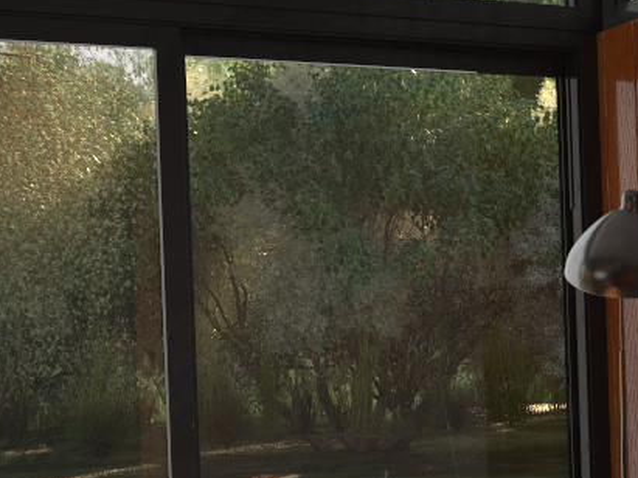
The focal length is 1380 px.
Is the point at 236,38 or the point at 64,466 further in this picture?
the point at 236,38

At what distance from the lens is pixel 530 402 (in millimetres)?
3362

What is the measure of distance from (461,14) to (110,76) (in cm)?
87

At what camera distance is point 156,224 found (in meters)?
2.96

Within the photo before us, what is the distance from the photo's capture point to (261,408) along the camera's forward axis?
3.07 metres

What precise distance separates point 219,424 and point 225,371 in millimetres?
117

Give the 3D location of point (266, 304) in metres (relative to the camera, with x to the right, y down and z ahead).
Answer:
(-0.12, 0.15, 3.10)

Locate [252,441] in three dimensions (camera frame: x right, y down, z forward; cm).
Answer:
(-15, 45, 306)

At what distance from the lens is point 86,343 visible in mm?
2879

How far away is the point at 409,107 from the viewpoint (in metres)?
3.28

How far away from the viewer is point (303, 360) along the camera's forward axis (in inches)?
123

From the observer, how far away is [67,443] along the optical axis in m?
2.85

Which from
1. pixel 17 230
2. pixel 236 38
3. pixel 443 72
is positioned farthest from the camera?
pixel 443 72

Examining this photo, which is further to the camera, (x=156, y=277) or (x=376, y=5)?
(x=376, y=5)

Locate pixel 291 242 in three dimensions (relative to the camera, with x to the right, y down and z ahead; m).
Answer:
(-0.06, 0.01, 3.13)

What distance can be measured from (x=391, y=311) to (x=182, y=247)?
0.55 m

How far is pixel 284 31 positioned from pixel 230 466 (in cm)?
97

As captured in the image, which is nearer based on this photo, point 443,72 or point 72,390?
point 72,390

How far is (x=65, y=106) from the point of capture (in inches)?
114

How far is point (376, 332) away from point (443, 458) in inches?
13.7

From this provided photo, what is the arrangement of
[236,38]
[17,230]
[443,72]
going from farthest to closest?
[443,72], [236,38], [17,230]

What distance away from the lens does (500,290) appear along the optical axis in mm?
3349

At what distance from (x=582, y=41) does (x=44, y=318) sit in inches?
58.8
